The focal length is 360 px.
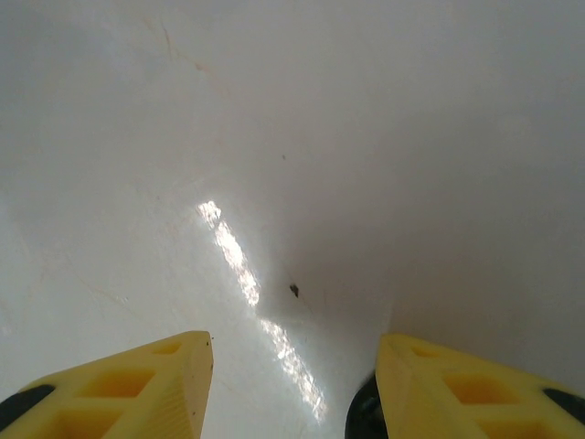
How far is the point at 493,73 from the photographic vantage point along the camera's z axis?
0.076 metres

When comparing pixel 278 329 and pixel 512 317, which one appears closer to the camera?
pixel 512 317

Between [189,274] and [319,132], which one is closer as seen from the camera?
[319,132]

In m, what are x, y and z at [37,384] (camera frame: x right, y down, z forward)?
(-0.045, 0.030, 0.064)

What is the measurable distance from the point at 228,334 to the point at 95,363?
0.152 ft

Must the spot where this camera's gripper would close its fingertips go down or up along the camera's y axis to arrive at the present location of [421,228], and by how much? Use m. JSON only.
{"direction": "up", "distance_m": 0.032}

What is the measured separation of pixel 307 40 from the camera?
88 mm

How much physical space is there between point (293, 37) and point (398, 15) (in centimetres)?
2.5

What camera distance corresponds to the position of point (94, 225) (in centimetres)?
12.5

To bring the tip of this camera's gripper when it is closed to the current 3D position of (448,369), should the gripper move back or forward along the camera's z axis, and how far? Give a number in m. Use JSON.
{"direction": "back", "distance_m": 0.024}

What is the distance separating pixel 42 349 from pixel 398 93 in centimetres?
16.7

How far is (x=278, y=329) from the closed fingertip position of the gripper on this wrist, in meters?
0.013

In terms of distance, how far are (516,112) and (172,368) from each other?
0.089 meters

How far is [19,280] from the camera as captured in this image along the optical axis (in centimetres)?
14.5

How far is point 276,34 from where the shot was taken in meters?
0.091

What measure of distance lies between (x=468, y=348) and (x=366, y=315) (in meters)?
0.026

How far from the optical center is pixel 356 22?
0.084 m

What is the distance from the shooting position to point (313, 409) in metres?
0.107

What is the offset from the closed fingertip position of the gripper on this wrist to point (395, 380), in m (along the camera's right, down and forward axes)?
(0.022, 0.002, -0.015)

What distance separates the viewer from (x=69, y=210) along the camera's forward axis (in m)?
0.128

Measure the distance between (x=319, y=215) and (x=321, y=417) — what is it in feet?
0.201

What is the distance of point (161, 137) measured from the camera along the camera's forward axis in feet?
0.356

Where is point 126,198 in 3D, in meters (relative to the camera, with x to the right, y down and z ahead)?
(-0.054, -0.007, 0.118)

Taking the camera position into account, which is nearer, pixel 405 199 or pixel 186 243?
pixel 405 199

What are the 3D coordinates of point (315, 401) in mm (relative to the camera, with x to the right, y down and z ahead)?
(8, 54, 106)
